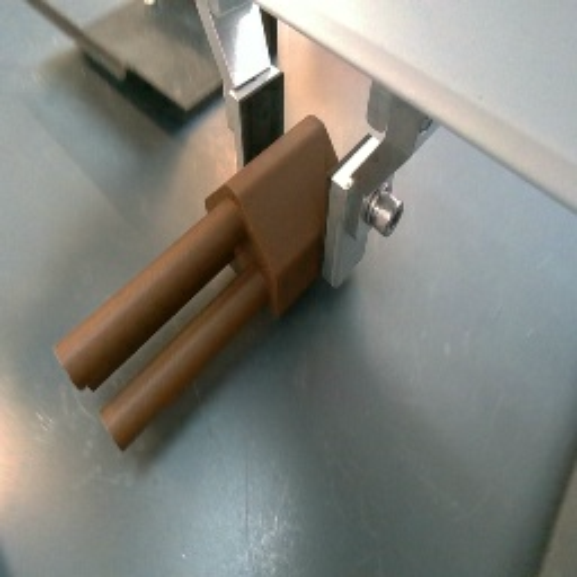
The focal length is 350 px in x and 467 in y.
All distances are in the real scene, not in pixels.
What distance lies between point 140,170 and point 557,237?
0.201 meters

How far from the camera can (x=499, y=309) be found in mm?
138

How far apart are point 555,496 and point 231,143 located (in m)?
0.177

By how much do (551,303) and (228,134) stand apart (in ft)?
0.535

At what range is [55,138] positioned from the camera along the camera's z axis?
200 millimetres

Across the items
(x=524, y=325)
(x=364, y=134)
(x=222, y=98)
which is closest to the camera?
(x=524, y=325)

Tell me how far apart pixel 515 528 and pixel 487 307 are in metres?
0.061

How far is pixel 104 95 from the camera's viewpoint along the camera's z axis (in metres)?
0.217

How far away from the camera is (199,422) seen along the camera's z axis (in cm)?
12.2

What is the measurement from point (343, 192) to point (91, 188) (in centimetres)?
13.7

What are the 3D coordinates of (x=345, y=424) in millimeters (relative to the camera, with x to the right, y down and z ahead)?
(22, 35, 120)

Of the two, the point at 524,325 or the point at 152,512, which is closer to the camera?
the point at 152,512

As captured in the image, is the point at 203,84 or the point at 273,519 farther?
the point at 203,84

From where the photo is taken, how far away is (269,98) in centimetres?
13.9

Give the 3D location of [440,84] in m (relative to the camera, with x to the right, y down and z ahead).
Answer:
(0.031, -0.030, 0.069)

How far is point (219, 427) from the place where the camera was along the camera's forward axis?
0.398 feet

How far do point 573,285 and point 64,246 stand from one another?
0.726 feet

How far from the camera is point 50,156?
7.58 inches

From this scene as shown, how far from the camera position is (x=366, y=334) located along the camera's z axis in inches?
5.34

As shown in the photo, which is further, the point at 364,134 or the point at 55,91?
the point at 55,91

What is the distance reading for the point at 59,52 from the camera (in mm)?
244

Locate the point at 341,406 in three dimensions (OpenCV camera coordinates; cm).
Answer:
(2.1, 3.1, 12.3)

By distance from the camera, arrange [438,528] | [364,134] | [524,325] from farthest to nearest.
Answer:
[364,134]
[524,325]
[438,528]
